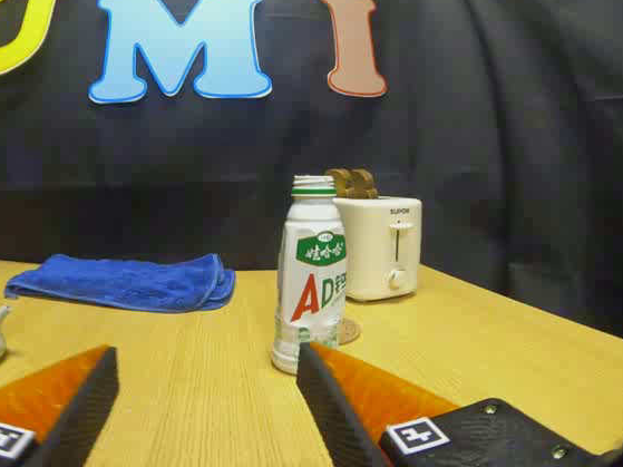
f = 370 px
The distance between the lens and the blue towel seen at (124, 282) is 45cm.
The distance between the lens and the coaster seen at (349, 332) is 41cm.
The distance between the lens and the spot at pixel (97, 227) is 58cm.
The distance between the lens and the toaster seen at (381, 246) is 50cm.
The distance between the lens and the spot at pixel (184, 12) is 55cm.
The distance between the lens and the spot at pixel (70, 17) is 47cm.
